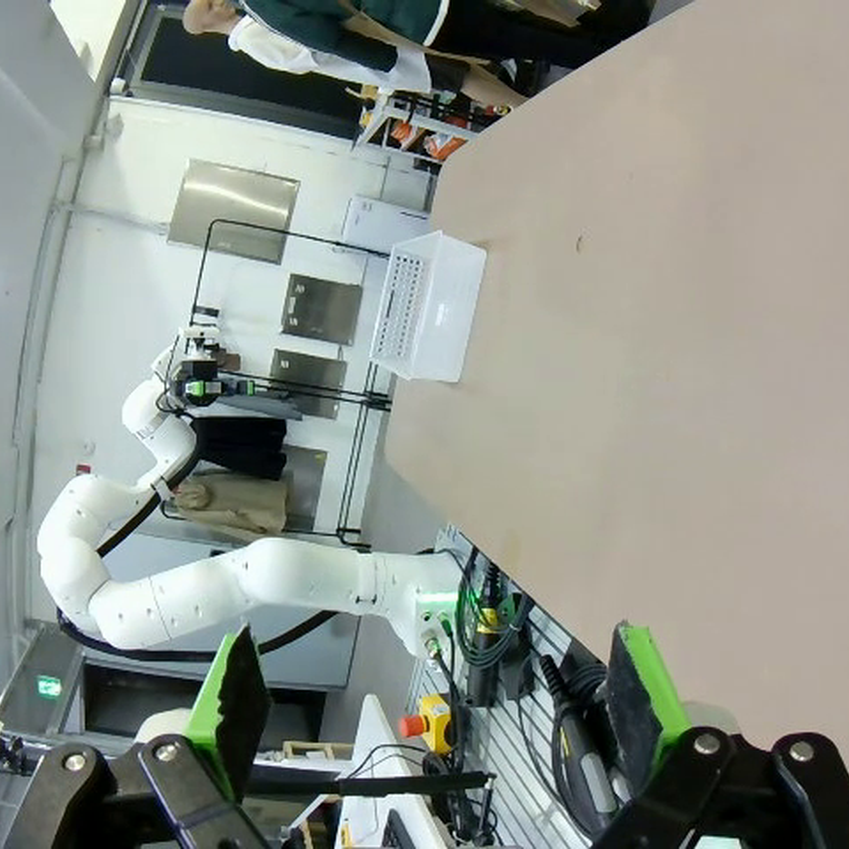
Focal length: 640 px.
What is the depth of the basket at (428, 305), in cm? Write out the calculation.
Actual size ≈ 19.8 cm
Edges: (412, 378), (442, 235)
Apparent size = √((442 - 412)² + (378 - 235)²) = 146 px
Distance from the camera = focal length × actual size / apparent size = 640 × 19.8 / 146 = 86.8 cm
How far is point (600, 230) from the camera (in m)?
0.591
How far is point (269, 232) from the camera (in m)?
3.888
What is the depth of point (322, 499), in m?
4.397
